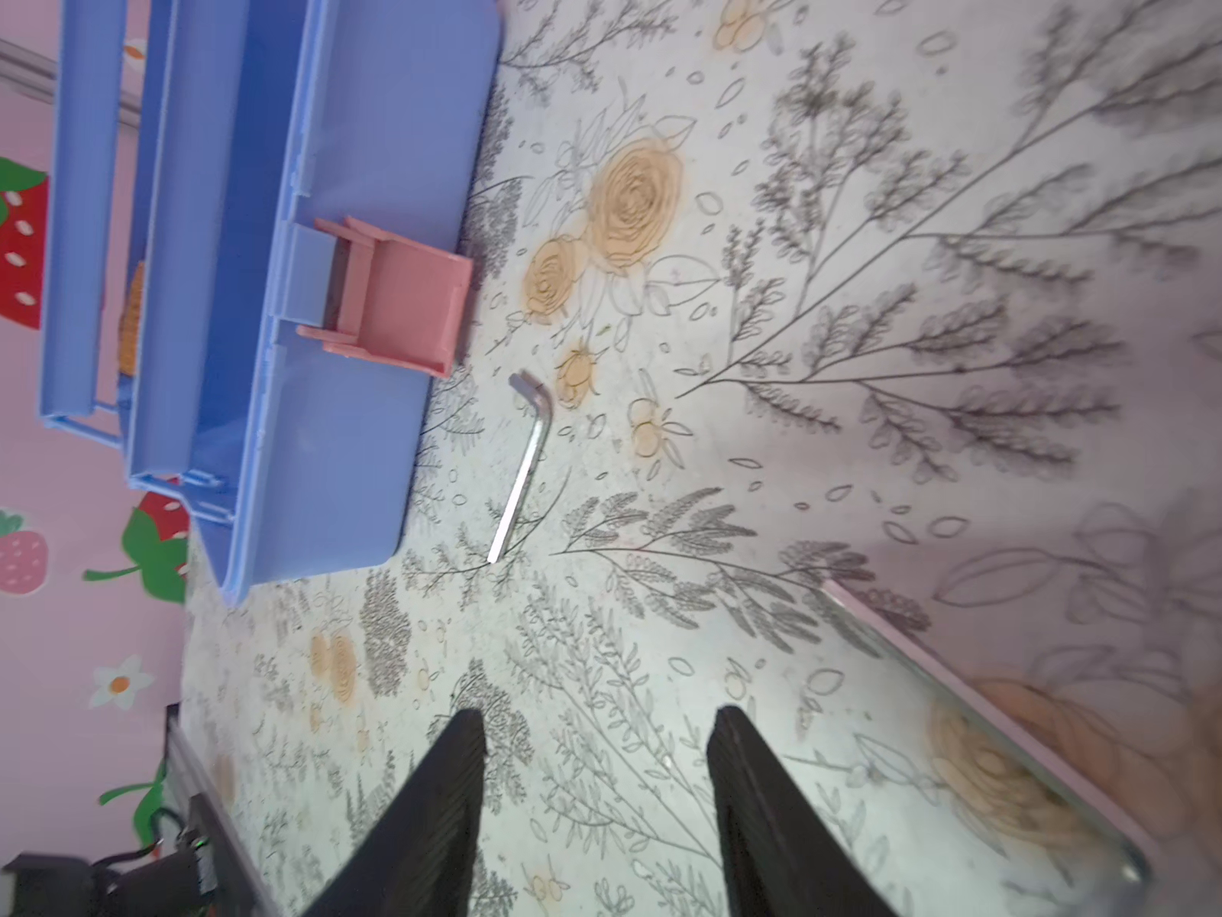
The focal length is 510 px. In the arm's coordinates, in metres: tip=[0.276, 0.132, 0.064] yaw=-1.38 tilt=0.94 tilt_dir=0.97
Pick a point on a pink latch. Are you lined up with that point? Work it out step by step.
Pink latch: pixel (400, 291)
Going straight down, the gripper lands at: (735, 678)
Error right in the image ≈ -0.125 m
Error up in the image ≈ 0.125 m
Image right, in the arm's axes = (cos(yaw), sin(yaw)) = (cos(-1.38), sin(-1.38)) = (0.190, -0.982)
Image up, in the arm's axes = (-sin(yaw), cos(yaw)) = (0.982, 0.190)
Move = error right · image right + error up · image up = -0.125 · (0.190, -0.982) + 0.125 · (0.982, 0.190) = (0.099, 0.146) m
Target = tip + move = (0.276, 0.132) + (0.099, 0.146) = (0.375, 0.278) m
Length of the move = √(0.099² + 0.146²) = 0.176 m
Lined up (within 0.02 m)? 0.176 ≥ 0.02, so no
